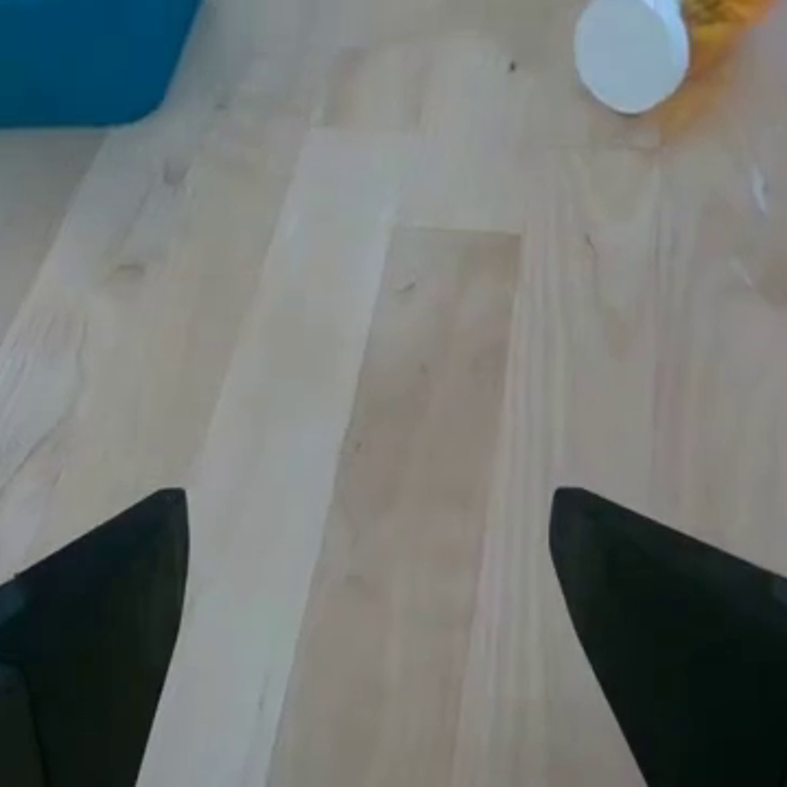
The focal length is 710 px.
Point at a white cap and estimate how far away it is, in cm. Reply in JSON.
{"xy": [656, 53], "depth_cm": 25.1}
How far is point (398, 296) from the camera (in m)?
0.253
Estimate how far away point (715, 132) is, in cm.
26.6
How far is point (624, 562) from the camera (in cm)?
8.6
